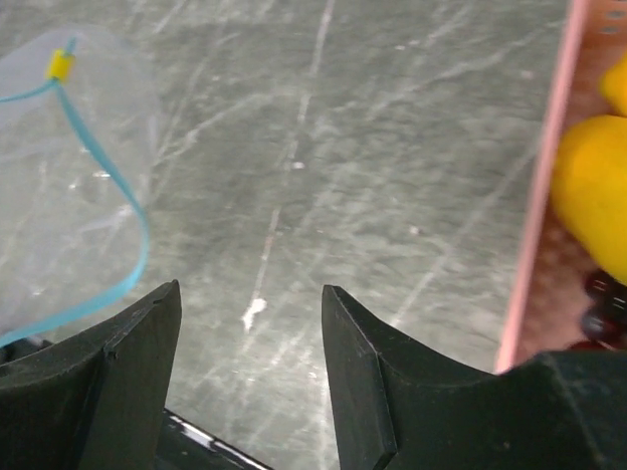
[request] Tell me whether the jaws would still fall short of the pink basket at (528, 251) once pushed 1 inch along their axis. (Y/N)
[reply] Y
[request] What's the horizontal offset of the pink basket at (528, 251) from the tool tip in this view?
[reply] 5.4 inches to the right
